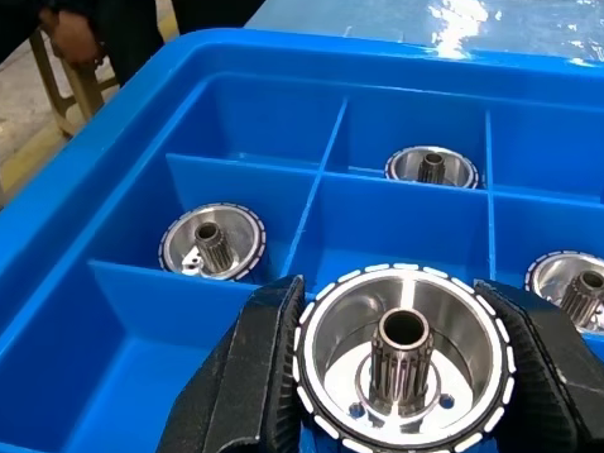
From point (487, 372), how far is point (284, 94), in centimeters? 14.3 cm
The spot at (403, 378) is how far from point (206, 275), in centimeters? 9.1 cm
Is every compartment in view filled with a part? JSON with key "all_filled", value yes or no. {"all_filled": "no"}
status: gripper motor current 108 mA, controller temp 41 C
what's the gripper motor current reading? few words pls 108 mA
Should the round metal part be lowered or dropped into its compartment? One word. Lowered
The spot at (403, 378) is how far from the camera, in centimeters? 7.3 cm
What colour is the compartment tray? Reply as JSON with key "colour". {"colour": "blue"}
